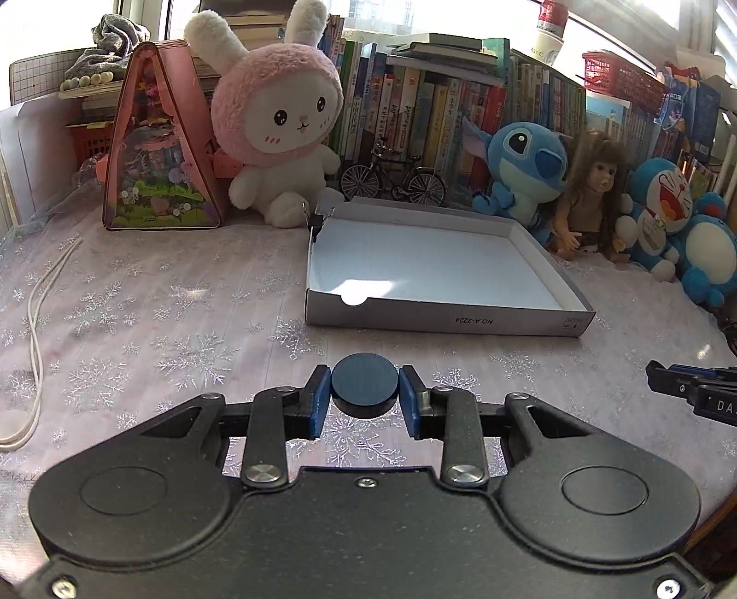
Question: whats closer to the camera the shallow grey cardboard tray at (452, 318) or the binder clip at (316, 221)
Answer: the shallow grey cardboard tray

Question: Report the point-to-point distance between the solid black disc at (365, 384) and the pink triangular case at (157, 152).
Answer: 39.7 centimetres

Question: Estimate the camera's range to the pink triangular case at (157, 152).
Answer: 34.5 centimetres

Question: Give the range difference of the model bicycle at (392, 178) relative to the solid black disc at (365, 384).
Answer: 42.7 centimetres

